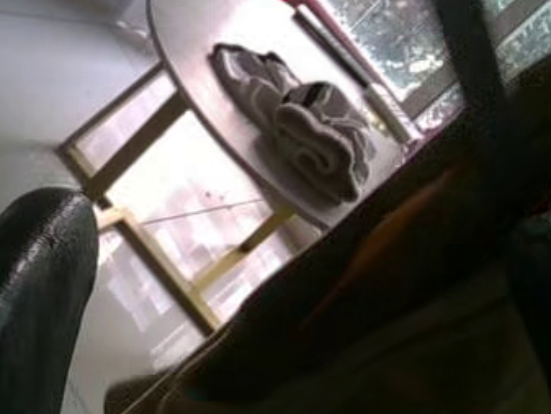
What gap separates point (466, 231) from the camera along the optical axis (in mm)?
98

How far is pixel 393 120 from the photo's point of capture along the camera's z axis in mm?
1145

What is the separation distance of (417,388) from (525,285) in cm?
2.6

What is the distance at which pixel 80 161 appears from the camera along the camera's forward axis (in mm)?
1200

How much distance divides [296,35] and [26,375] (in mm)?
1046

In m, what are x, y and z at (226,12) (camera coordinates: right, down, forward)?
(-0.072, -0.283, 0.935)

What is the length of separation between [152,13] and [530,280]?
763 millimetres

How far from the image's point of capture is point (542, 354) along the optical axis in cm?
9.2

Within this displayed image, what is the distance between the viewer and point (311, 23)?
1118mm

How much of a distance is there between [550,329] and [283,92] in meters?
0.796

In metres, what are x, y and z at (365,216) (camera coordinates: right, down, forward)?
(0.014, 0.001, 0.103)

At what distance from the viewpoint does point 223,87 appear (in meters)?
0.800

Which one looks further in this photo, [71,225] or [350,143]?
[350,143]

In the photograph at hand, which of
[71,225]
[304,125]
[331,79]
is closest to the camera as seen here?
[71,225]

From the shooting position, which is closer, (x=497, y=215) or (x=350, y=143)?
(x=497, y=215)

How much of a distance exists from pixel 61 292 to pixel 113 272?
1025 mm

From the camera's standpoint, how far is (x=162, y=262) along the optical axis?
3.733 ft

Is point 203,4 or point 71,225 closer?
point 71,225

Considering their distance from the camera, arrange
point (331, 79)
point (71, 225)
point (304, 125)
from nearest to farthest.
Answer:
point (71, 225) < point (304, 125) < point (331, 79)

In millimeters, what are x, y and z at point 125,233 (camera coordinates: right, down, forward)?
(-265, 46, 1141)

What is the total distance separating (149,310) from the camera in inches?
42.46

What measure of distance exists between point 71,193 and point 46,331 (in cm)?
2.5

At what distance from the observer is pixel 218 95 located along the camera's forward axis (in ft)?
2.573
